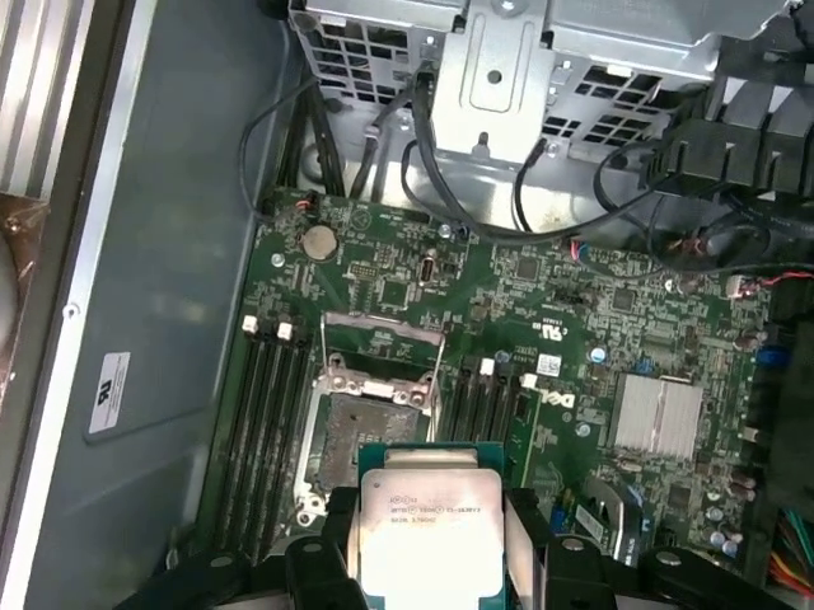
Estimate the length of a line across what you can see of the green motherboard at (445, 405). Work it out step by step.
Real size ≈ 30.2 cm
Edges: (228, 365), (738, 461)
Size in the image = √((738 - 228)² + (461 - 365)²) = 519 px
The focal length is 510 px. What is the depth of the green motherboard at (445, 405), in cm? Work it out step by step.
Distance = focal length × real size / size in the image = 510 × 30.2 / 519 = 29.7 cm
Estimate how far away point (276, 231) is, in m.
0.302
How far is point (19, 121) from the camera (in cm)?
33.6
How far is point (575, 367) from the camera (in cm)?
29.3
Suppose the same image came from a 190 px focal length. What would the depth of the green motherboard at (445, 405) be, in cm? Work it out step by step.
Distance = focal length × real size / size in the image = 190 × 30.2 / 519 = 11.1 cm
